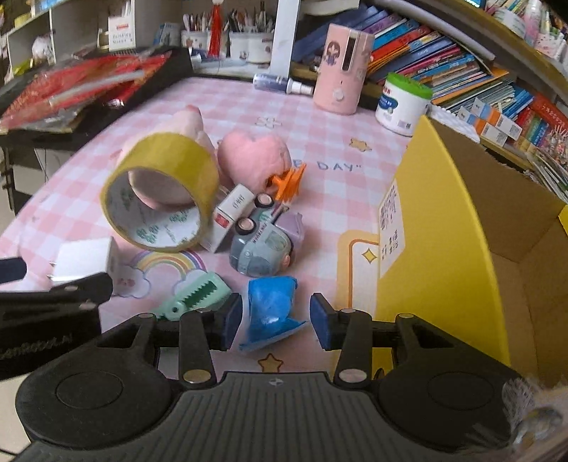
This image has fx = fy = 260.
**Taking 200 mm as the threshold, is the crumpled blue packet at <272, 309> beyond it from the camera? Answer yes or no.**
no

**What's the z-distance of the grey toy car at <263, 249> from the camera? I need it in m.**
0.179 m

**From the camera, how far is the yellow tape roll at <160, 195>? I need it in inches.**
8.7 in

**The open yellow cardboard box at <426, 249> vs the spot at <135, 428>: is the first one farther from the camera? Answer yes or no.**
yes

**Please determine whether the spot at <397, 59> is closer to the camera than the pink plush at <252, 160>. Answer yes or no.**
no

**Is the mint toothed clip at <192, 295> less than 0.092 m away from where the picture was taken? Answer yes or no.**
no

